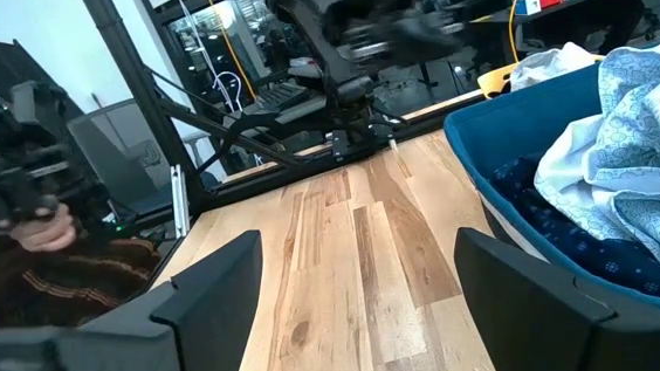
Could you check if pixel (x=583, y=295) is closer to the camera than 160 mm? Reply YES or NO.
YES.
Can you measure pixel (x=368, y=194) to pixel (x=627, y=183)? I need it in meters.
~0.388 m
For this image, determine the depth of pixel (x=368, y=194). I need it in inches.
Depth: 23.0 in.
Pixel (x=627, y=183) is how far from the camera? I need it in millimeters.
212 mm.
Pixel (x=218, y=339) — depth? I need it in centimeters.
Pixel (x=218, y=339) sits about 7.3 cm away.
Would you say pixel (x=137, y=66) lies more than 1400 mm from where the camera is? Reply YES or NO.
NO.
